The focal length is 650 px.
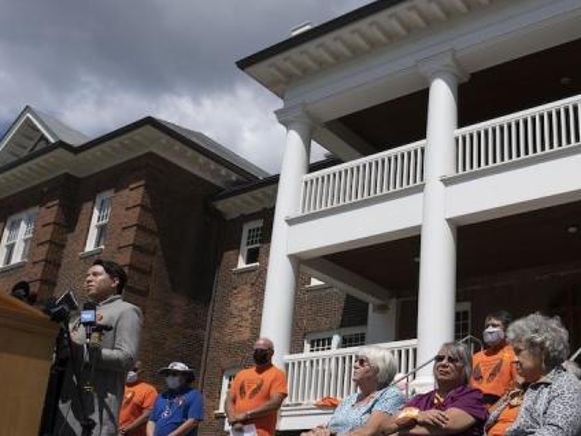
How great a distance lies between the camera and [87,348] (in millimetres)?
4051

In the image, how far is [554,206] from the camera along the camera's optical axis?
10.2 metres

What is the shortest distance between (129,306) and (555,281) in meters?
10.2

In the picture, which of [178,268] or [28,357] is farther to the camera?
[178,268]

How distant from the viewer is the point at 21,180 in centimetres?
2500

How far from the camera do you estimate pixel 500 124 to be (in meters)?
10.9

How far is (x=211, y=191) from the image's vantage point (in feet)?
72.4

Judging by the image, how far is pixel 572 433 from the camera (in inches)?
108

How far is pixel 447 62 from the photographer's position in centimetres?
1193

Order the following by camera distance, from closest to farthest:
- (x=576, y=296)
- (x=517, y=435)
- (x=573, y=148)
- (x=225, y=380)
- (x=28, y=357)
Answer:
1. (x=517, y=435)
2. (x=28, y=357)
3. (x=573, y=148)
4. (x=576, y=296)
5. (x=225, y=380)

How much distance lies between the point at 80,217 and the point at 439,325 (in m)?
15.5

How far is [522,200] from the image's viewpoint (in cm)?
987

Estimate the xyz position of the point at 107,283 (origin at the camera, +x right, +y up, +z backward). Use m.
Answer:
(-1.15, -0.44, -4.55)

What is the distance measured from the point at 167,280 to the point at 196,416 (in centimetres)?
1232

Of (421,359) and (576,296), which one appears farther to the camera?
(576,296)

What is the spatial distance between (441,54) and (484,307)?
5.26m

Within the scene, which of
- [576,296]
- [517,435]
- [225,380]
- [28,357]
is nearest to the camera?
[517,435]

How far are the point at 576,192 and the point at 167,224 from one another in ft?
45.0

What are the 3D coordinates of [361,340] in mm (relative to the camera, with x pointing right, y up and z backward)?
(1746, -3047, -15972)

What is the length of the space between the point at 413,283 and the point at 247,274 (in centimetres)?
680

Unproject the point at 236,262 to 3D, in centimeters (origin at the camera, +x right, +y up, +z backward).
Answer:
(-156, -141, -2063)

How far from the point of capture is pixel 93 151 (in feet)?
72.7

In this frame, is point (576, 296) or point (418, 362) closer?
point (418, 362)
